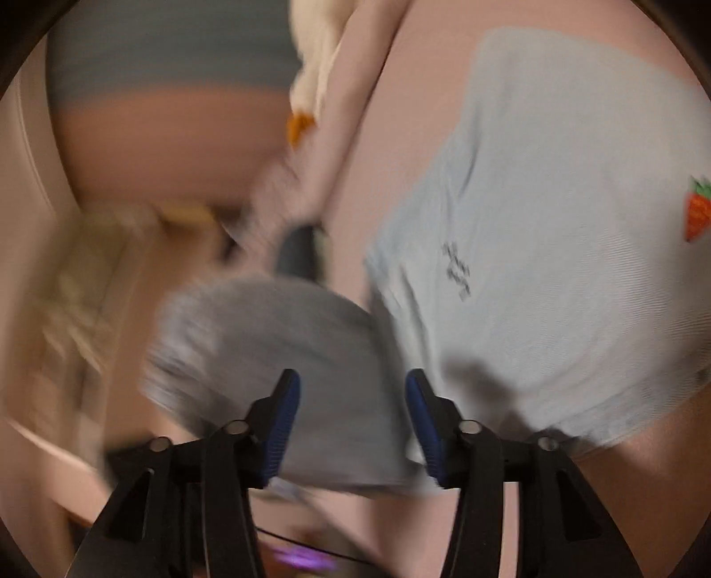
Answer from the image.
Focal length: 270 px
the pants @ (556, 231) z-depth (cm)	7.0
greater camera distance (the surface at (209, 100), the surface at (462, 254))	surface at (209, 100)
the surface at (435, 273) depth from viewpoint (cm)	15.0
